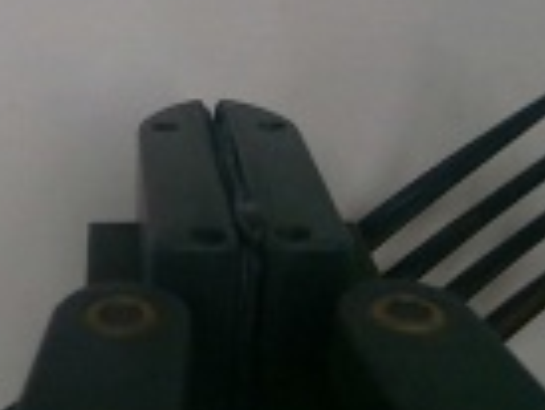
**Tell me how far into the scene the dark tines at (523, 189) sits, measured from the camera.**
12.3 cm

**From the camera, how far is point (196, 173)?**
8.4 cm

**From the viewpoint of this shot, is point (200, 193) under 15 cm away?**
yes

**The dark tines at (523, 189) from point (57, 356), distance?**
7.7 cm

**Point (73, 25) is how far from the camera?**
11.6 cm

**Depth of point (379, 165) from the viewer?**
12.1 cm

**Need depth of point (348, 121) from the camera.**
12.1 cm

